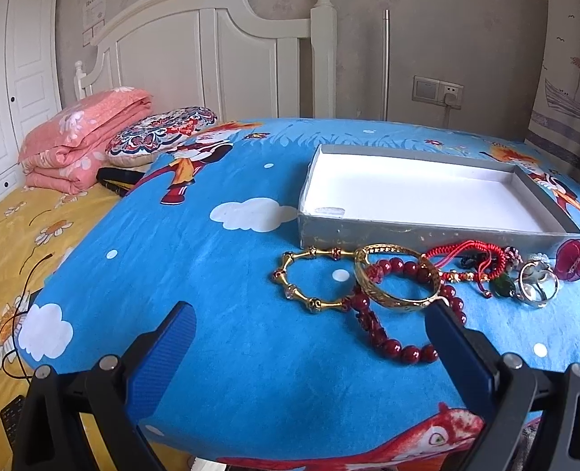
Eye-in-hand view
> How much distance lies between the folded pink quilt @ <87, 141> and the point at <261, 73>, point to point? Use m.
0.672 m
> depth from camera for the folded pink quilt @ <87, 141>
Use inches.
29.7 in
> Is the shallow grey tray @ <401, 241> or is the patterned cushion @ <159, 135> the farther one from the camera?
the patterned cushion
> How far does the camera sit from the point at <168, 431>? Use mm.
109 mm
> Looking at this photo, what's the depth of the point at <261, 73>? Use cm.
84.3 cm
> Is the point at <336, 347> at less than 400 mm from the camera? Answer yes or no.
yes
